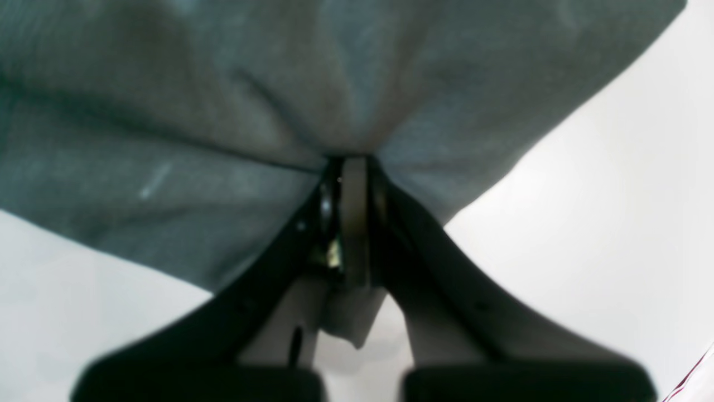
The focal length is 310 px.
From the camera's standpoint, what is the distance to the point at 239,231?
12.1cm

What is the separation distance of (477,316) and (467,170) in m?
0.08

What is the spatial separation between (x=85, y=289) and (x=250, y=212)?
0.07 metres

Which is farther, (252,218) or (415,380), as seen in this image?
(252,218)

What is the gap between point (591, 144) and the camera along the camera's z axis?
151 millimetres

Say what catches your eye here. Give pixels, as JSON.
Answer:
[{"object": "T-shirt", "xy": [222, 112]}]

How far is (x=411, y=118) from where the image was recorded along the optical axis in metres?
0.11

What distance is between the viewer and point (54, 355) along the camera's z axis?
0.411 ft

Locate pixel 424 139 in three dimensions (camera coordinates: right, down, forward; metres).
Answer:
(0.025, -0.023, 0.115)

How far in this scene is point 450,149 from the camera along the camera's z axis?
0.391 feet

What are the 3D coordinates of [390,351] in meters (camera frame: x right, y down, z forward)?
(0.019, 0.088, 0.179)

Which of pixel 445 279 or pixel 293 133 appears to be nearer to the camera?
pixel 445 279

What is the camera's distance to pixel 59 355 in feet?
0.41

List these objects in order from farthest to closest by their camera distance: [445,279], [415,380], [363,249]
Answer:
[363,249] → [445,279] → [415,380]

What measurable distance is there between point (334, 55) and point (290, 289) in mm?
77

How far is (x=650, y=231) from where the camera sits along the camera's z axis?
0.637 ft

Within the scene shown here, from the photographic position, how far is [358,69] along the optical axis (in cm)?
10.4

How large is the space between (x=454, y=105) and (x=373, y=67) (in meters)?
0.03
